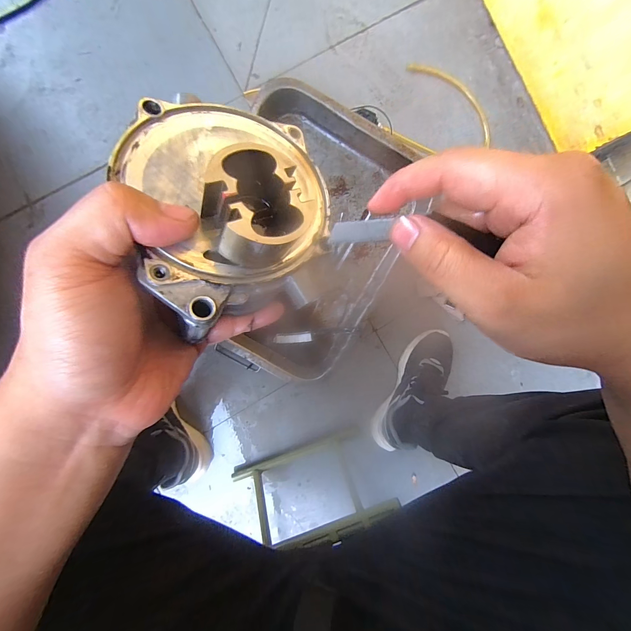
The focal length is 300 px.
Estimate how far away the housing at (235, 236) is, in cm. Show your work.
Opposite edges: (198, 102), (198, 343)
Physical span ~ 12.1 cm
Span in the image = 343 - 102 = 241 px
Distance = focal length * physical span / span in the image = 300 * 12.1 / 241 = 15.1 cm
